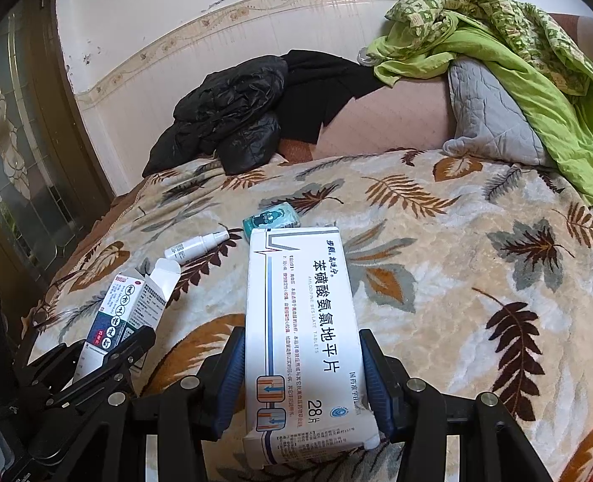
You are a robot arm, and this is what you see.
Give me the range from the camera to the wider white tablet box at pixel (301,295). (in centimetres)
About 11.8 cm.
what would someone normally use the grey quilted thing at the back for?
it looks like a pillow or cushion, so it's for resting your head or leaning on.
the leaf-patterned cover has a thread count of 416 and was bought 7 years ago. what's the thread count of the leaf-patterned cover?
416 thread count
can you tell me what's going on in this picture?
a black gripper has a white medicine box between its fingers over a leaf-patterned bed cover, with a small bottle and other little boxes nearby and some dark clothes and bedding piled at the back.
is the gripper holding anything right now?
yes, it has a white medicine box with chinese writing between its fingers.
